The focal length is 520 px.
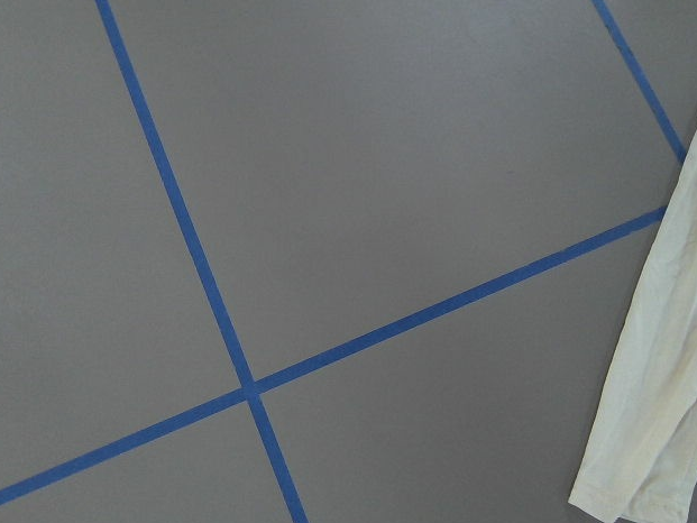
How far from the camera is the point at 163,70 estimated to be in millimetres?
432

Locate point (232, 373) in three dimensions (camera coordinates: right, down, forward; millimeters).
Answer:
(-87, 84, 393)

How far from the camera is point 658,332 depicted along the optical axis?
40.9 centimetres

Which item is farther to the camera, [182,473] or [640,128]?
[640,128]

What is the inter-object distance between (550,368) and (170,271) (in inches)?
11.98

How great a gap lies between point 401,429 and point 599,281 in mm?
197

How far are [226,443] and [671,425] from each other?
1.090ft

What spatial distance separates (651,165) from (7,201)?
0.52m

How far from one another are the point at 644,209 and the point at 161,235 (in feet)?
1.29

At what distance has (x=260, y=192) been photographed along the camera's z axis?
418 mm

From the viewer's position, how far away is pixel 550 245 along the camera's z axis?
42.2 cm

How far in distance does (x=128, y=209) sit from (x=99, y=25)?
163 mm

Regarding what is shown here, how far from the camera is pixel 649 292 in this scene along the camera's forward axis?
1.356 feet

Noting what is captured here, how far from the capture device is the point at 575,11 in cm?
46.0

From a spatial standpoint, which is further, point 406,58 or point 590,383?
point 406,58

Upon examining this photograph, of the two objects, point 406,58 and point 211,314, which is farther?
point 406,58

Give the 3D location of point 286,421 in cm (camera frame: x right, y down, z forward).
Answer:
(-4.6, 11.9, 38.9)

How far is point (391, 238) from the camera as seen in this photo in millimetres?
417

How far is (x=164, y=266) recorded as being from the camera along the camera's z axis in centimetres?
40.4

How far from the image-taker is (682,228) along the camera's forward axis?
1.392ft

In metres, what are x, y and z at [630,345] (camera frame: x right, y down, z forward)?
(0.218, 0.065, 0.405)
